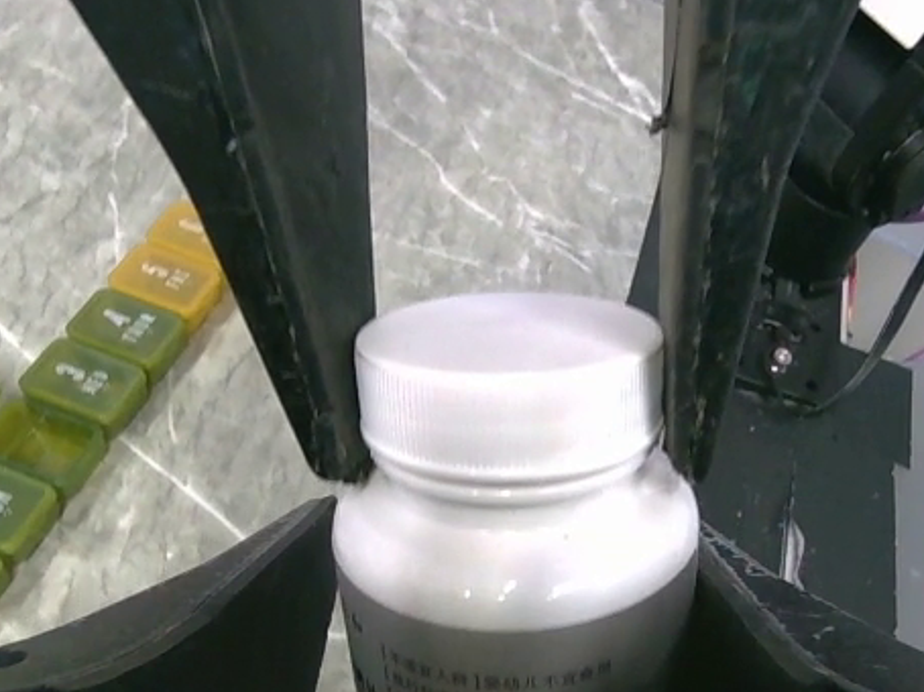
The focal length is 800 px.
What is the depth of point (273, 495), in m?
0.329
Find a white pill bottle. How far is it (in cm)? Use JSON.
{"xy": [515, 546], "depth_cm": 9.1}
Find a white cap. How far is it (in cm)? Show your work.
Position in the image: (483, 387)
Edges: (359, 388), (660, 388)
Size in pixels = 660 - 359 = 301 px
Real size ≈ 3.5 cm
Depth = focal length × real size / size in pixels = 800 × 3.5 / 301 = 9.3 cm
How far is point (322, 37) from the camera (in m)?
0.090
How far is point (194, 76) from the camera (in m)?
0.069
